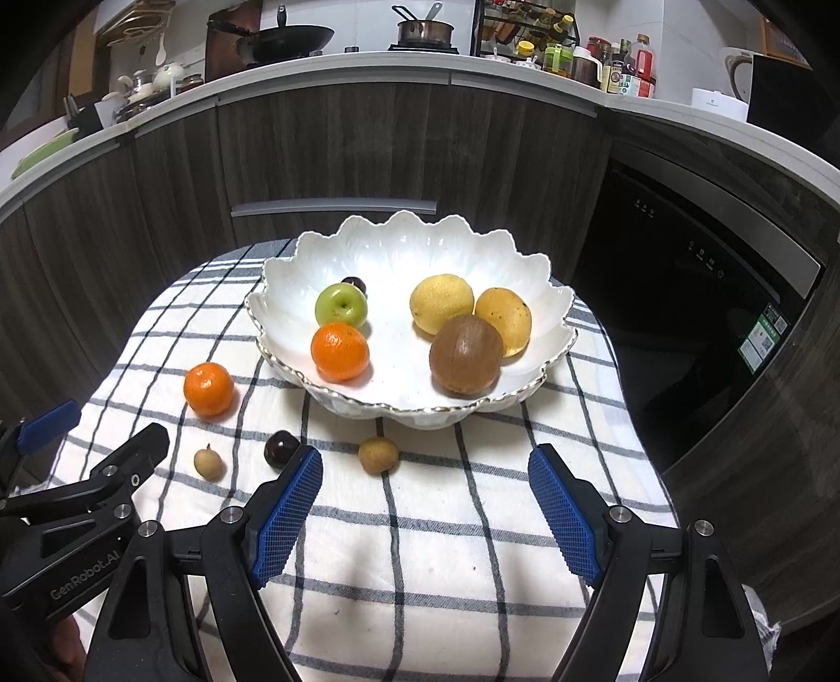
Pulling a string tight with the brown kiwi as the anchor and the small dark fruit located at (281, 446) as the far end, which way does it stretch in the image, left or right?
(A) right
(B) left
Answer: B
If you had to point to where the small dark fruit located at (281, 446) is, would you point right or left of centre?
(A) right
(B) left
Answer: B
